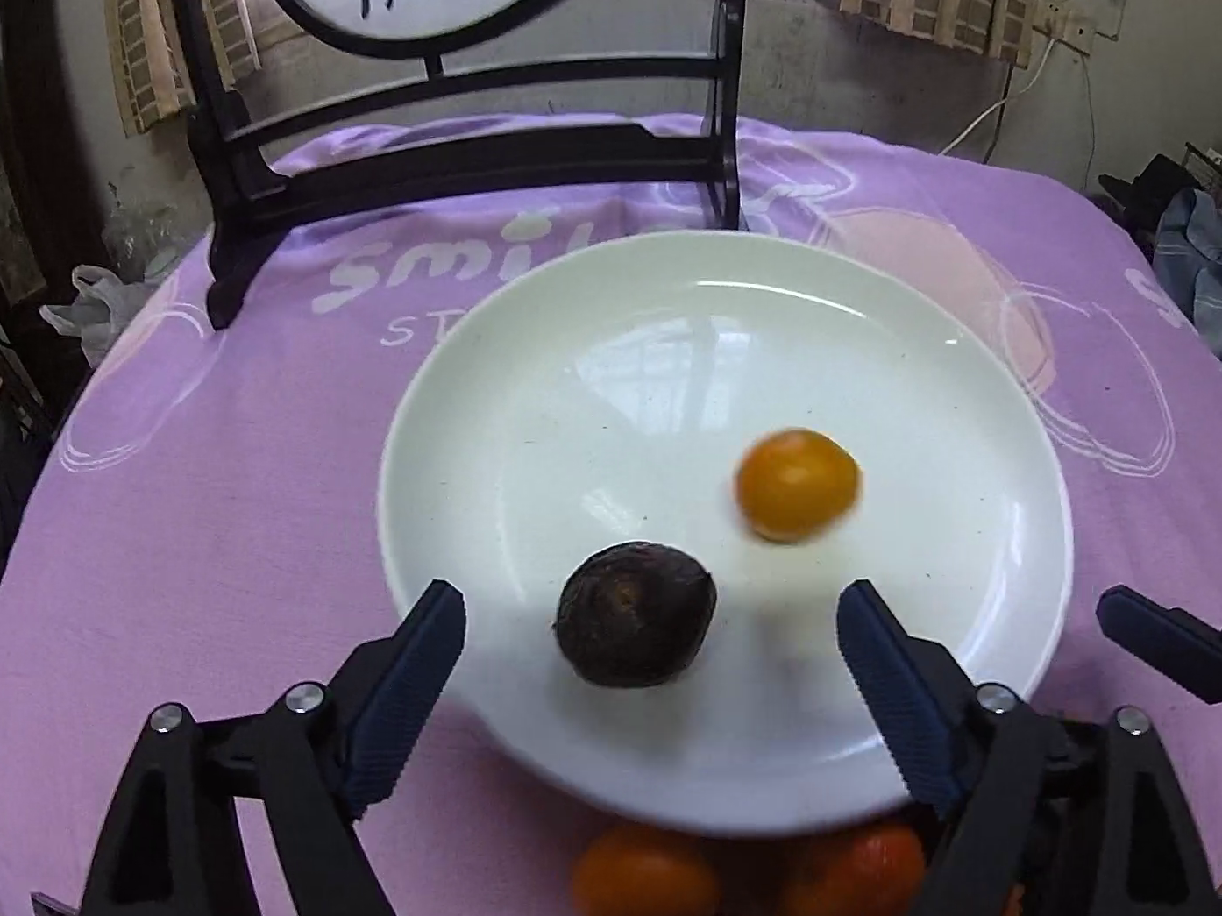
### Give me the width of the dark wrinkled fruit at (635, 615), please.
43 mm

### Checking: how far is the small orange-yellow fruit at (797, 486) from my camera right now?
165 mm

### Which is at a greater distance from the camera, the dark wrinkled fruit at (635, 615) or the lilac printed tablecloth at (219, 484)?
the lilac printed tablecloth

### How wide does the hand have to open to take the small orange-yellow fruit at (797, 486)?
42 mm

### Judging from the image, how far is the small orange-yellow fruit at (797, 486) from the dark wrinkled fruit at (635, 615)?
65 mm

